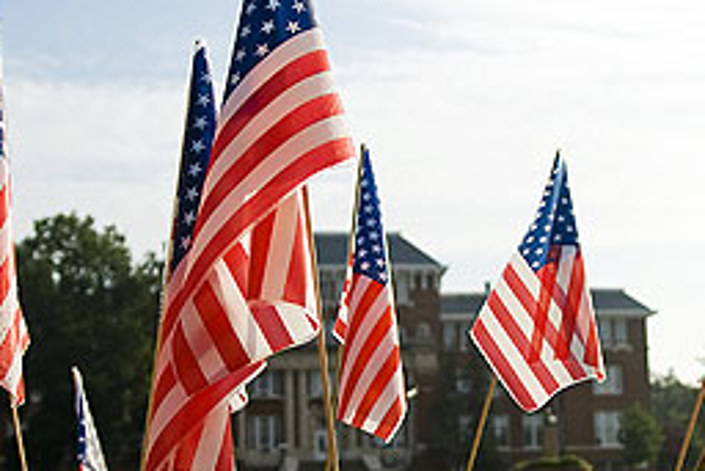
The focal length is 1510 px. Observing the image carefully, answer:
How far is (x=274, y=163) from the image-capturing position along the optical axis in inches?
364

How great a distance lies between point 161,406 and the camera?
9.32m

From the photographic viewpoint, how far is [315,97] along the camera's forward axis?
374 inches

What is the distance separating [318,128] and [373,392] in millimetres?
6303

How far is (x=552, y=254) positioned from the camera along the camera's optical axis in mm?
15930

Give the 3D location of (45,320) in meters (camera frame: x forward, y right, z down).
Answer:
(67.34, -13.61, 3.79)

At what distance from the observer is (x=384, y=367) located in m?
15.3

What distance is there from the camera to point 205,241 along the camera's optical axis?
9.07 m

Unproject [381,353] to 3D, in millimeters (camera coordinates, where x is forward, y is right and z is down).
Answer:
(15297, 294, 1201)

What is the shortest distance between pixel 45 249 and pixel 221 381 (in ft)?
202

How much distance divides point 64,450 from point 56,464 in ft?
5.23

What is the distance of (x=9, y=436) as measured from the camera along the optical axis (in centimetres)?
6948

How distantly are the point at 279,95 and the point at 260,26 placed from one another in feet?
1.88

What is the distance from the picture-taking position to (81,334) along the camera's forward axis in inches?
2637

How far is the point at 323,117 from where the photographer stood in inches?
372

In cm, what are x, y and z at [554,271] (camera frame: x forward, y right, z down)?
(1585, 213, 38)

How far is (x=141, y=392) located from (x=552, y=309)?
169 feet
